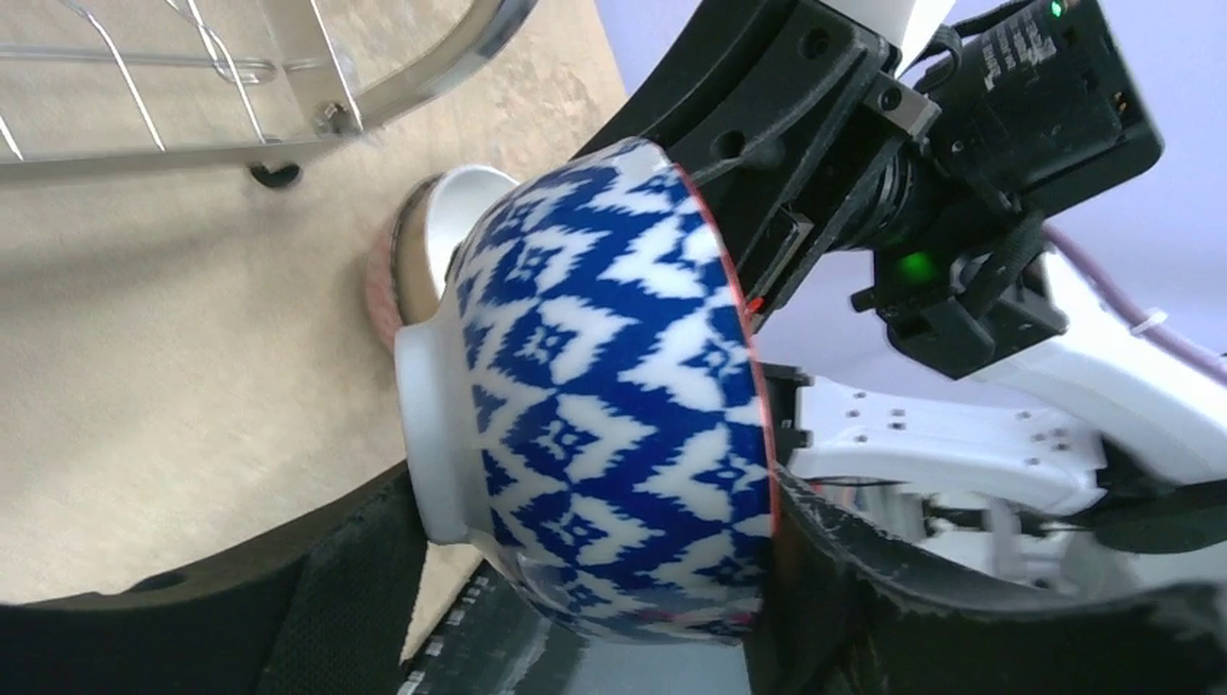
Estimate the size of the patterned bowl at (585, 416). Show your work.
Actual size ≈ 8.9 cm
Edge pixels: (538, 178), (627, 640)
Size in the image = √((627 − 538)² + (640 − 178)²) = 470 px
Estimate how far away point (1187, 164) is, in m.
0.513
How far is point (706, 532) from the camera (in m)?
0.096
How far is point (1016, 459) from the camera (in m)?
0.403
